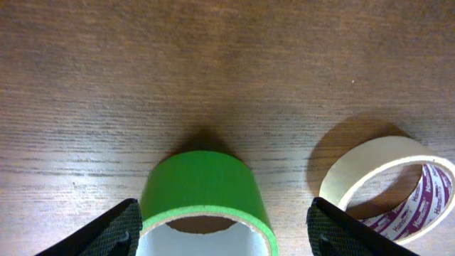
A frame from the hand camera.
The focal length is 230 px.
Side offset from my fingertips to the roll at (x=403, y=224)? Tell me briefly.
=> Around 14.3 centimeters right.
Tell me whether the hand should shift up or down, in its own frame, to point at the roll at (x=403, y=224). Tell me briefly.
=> It's down in the gripper's frame.
